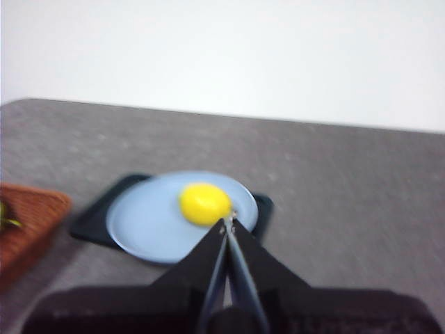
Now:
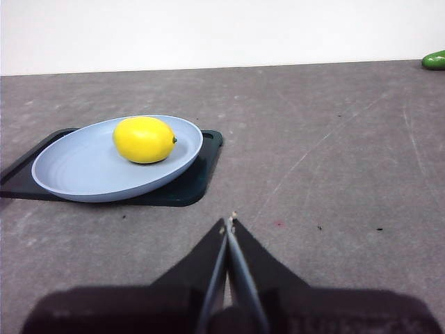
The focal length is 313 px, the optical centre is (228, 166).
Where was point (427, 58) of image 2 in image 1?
out of view
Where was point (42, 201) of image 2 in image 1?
[112, 249]
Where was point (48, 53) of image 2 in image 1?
[121, 88]
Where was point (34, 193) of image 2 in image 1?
[106, 242]
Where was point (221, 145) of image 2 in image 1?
[270, 212]
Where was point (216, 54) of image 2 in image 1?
[271, 107]
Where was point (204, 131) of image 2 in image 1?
[255, 195]
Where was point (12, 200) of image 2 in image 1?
[87, 244]
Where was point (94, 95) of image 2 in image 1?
[158, 137]
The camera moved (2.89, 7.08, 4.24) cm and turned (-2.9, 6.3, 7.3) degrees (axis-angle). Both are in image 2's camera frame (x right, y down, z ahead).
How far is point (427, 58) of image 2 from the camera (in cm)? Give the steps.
Match in image 1: out of view, so can't triangulate
Depth: about 63.5 cm
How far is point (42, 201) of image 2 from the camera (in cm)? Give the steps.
Match in image 1: (112, 249)
Lens distortion: small
Corrected for the turn = (112, 249) rotated by (2.9, -6.3, -7.3) degrees = (84, 252)
Shift in y = 252 - 201 = 51 px
Pixels from centre = 252 - 166 = 86 px
Depth = (focal length * move down - pixels from centre * move ahead) / shift = (313 * 7.08 - 86 * 4.24) / 51 = (2216.04 - 364.64) / 51 = 1851.4 / 51 = 36.3 cm
